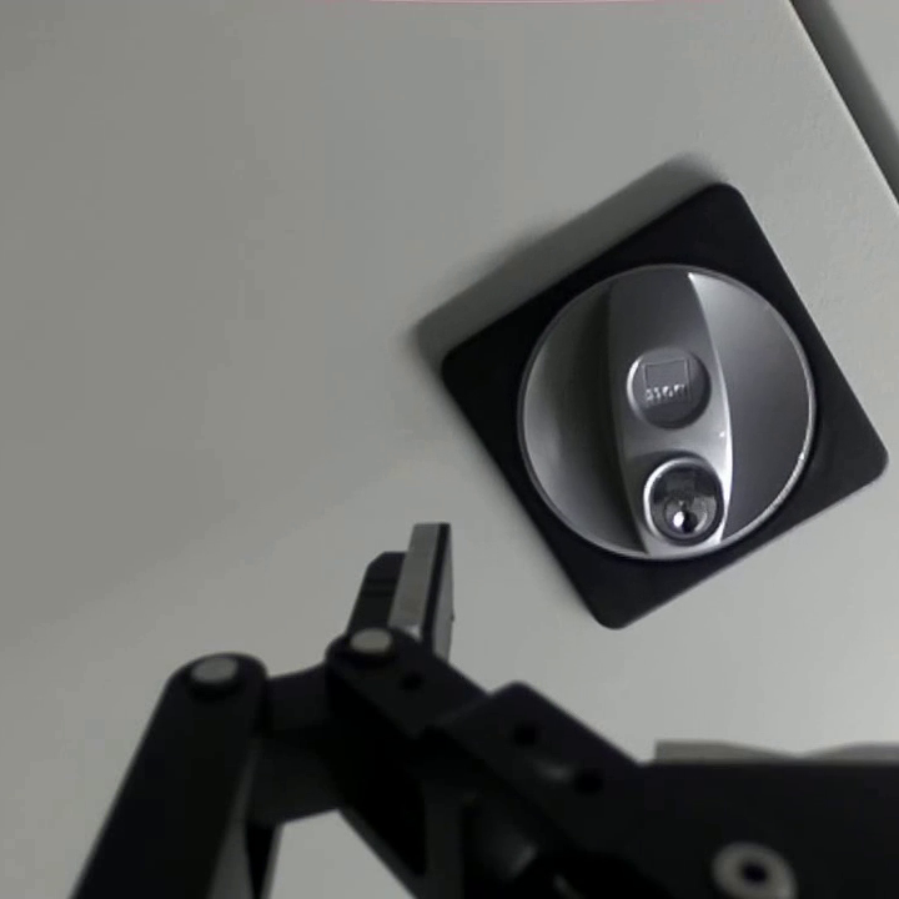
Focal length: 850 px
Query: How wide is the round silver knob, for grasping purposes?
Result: Maybe 0.074 metres.
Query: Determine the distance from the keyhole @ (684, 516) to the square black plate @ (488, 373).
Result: Estimated: 0.060 metres.
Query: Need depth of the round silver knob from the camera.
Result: The round silver knob sits about 0.206 metres away.
